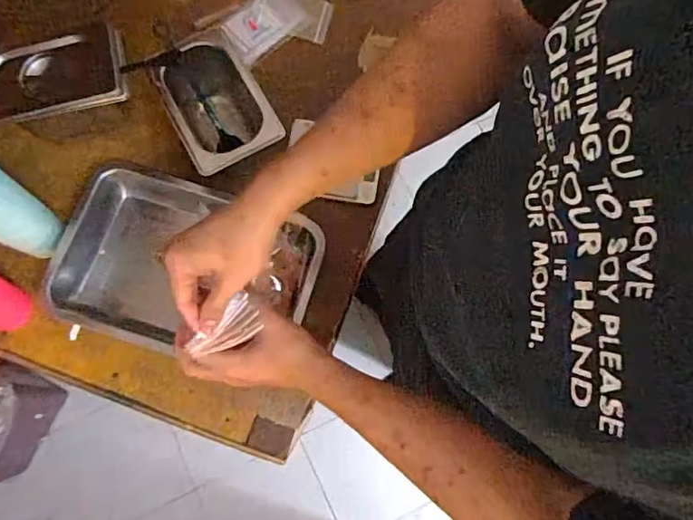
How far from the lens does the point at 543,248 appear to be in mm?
290

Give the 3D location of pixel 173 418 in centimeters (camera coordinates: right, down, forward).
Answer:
(-21.0, 19.2, 61.0)

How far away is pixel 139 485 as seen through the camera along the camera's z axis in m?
1.554

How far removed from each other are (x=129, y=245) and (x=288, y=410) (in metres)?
0.302

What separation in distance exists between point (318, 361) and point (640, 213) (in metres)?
0.323

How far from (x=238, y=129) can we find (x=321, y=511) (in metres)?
1.063

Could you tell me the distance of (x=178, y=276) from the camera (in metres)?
0.420

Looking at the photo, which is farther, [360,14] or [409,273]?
[360,14]

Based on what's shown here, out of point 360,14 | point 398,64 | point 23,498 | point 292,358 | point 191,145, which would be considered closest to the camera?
point 398,64

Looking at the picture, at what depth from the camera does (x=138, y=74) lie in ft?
2.018

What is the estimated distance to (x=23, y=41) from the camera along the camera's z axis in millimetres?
739

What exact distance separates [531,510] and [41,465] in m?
1.529

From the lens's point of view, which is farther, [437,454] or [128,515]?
[128,515]

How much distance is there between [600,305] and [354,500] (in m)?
1.303

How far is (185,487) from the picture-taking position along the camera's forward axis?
1612mm

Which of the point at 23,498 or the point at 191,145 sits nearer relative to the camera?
the point at 191,145

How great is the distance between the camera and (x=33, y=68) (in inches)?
24.18

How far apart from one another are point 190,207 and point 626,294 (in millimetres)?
548

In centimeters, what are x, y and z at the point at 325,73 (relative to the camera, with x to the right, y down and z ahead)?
(-3.3, -28.7, 78.8)

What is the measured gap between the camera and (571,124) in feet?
0.816

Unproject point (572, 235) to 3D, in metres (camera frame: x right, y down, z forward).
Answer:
(0.116, -0.013, 0.267)

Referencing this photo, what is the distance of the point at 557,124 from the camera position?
26.2cm

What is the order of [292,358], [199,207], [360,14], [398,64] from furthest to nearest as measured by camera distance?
[360,14]
[199,207]
[292,358]
[398,64]
